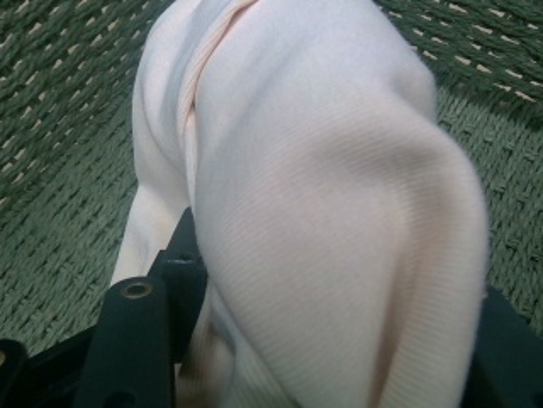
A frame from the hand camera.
Would you say point (460, 89) lies more than 0.4 m from where the camera is? Write 1 for yes and 0 for no. 0
Depth check: which is nearer the camera, point (27, 245) or point (277, 325)? point (277, 325)
I want to know how far point (58, 354) is from the camera. Roughly is fine. around 0.07 m
If I'm looking through this camera, how far away is point (523, 133)? Roughly is fine. around 0.20 m
Where along the depth axis is point (94, 269), counting from the camera? Roughly is fine. around 0.17 m
is point (533, 259) closer than 0.09 m to the camera
Write 1 for yes and 0 for no. 0
Taking depth into account, what's the distance between point (533, 259) and point (523, 133)? Roughly is fine. around 0.07 m
